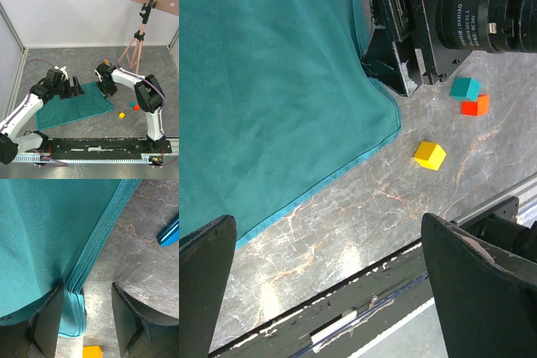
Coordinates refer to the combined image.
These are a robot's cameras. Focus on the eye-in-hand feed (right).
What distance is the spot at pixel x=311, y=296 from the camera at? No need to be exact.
Maybe 37 cm.

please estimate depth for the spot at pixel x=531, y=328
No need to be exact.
I'd estimate 7 cm.

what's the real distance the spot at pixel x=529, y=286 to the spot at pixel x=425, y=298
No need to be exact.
Roughly 48 cm in a straight line.

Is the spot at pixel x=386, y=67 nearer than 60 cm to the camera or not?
Yes.

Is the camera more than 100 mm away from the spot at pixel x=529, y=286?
No.

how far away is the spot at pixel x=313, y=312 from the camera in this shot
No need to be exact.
The camera is 38 cm from the spot at pixel x=313, y=312.

